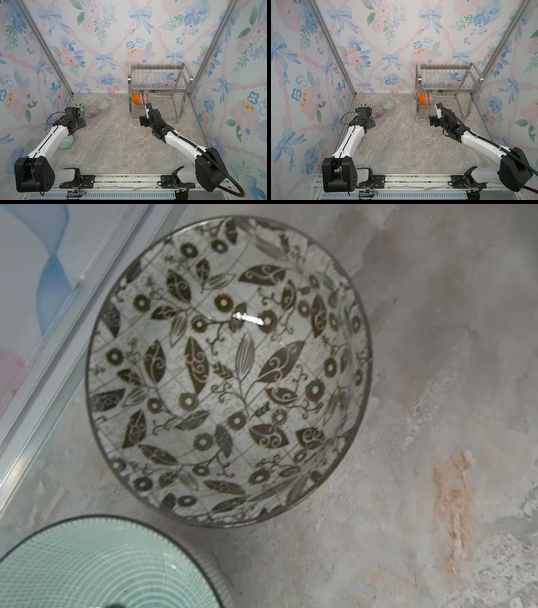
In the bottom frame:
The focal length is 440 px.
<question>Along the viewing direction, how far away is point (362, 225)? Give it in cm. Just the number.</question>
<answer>23.0</answer>
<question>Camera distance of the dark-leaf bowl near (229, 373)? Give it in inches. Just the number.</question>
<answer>9.0</answer>
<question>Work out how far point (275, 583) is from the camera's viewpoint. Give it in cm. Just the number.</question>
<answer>22.7</answer>
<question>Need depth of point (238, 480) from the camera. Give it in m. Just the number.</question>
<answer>0.206</answer>
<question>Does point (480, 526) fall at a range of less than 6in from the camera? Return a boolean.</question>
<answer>False</answer>
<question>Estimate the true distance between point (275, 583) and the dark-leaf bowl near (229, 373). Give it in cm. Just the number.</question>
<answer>9.9</answer>
